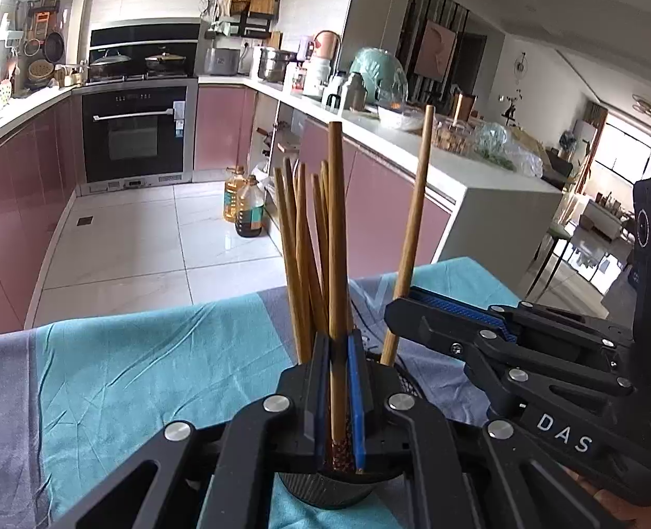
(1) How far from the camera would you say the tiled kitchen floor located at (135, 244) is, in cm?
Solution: 149.3cm
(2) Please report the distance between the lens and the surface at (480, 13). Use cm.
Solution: 272.7cm
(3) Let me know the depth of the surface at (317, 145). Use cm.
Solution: 114.6cm
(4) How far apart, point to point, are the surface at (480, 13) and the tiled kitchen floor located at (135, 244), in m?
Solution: 4.380m
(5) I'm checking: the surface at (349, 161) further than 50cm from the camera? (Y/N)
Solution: Y
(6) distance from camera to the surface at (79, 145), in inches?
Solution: 60.4in
